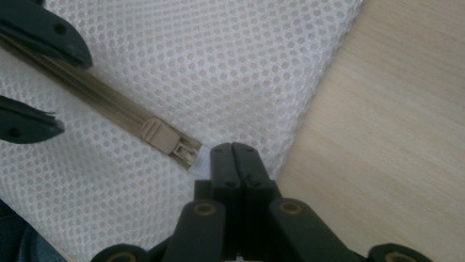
Can you tell how far the tan zipper slider at (x=159, y=134) is from the camera? [cm] Number only.
=> 11.2
Determine the physical width of the tan zipper slider at (x=159, y=134). [cm] Number only.
=> 1.1
Give the true size of the tan zipper slider at (x=159, y=134) along its longest axis. [cm] Number only.
=> 2.7
